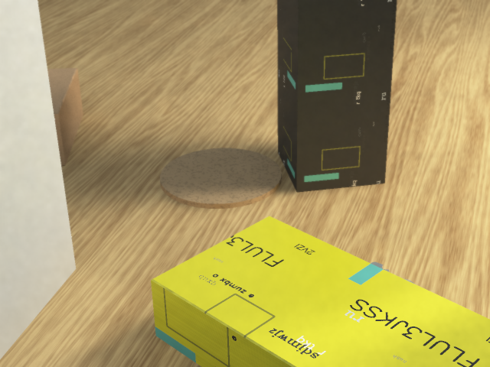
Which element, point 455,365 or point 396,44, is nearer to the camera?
point 455,365

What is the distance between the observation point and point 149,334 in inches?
17.82

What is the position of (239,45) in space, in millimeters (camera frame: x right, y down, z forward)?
(-6, -152, 896)

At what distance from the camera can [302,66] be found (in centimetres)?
54.9

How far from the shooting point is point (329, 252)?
451 millimetres

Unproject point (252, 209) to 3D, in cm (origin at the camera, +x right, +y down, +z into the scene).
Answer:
(0.5, 1.8, 57.4)

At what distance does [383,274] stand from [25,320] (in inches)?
7.93

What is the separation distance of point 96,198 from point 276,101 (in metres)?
0.226

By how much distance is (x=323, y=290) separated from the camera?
42.0 centimetres

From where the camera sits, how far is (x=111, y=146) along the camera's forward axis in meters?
0.672

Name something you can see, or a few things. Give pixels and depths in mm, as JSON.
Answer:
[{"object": "coaster", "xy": [220, 178], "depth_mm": 608}]

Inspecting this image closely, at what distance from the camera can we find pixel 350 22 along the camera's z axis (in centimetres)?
54.0

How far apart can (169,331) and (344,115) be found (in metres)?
0.216

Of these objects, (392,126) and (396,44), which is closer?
(392,126)

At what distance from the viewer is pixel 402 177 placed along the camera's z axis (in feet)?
2.009

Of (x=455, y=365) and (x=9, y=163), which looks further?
(x=9, y=163)

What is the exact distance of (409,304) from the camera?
1.336 feet

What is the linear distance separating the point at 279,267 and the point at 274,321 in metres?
0.047
